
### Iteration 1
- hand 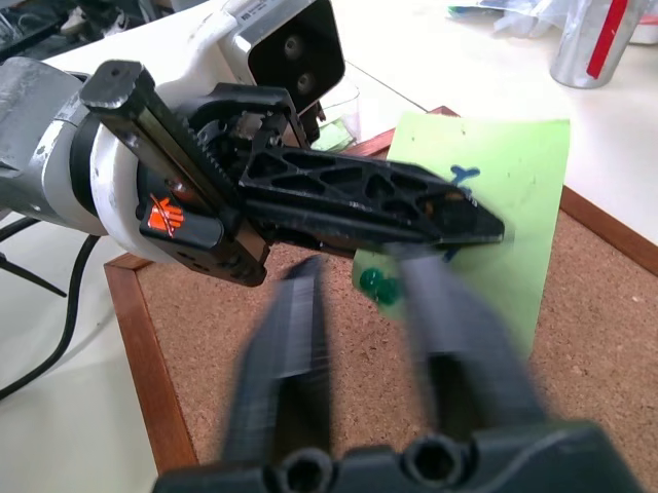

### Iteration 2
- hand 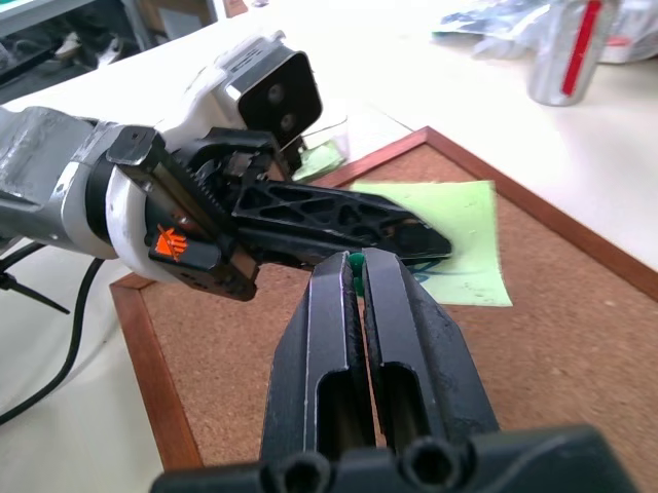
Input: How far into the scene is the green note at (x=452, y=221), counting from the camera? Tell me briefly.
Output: Maybe 15.1 cm.
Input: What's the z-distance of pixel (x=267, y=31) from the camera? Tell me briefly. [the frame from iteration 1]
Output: It's about 14.0 cm away.
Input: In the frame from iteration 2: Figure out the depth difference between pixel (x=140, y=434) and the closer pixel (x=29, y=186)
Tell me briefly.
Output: Looks like 4.4 cm.
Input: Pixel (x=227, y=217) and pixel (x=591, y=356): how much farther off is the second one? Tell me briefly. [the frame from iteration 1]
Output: The gap is 7.9 cm.
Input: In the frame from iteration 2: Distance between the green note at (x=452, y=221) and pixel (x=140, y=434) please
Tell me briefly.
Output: The distance is about 18.6 cm.
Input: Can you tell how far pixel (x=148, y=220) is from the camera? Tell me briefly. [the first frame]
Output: The depth is 12.2 cm.
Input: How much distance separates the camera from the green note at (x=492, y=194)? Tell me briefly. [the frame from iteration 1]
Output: Around 13.0 cm.
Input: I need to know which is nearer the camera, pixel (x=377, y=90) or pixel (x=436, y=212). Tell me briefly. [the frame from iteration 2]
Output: The nearer one is pixel (x=436, y=212).
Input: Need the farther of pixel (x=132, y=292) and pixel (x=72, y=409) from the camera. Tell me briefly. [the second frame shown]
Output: That would be pixel (x=132, y=292).
